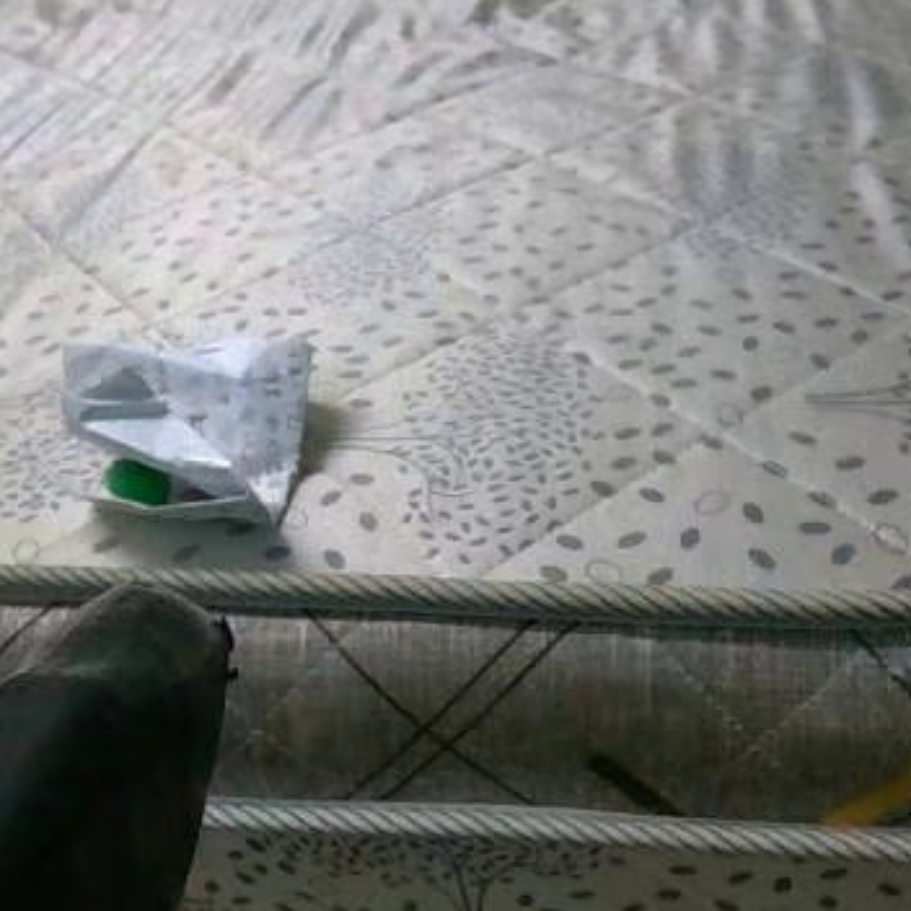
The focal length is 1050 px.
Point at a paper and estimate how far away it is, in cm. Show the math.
Pixel: (210, 412)
Edges: (66, 419), (301, 433)
Apparent size = √((301 - 66)² + (433 - 419)²) = 235 px
Actual size ≈ 6.9 cm
Depth = focal length × actual size / apparent size = 1050 × 6.9 / 235 = 30.8 cm
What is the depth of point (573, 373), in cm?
35.3
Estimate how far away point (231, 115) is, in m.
0.55
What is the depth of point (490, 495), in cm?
31.4
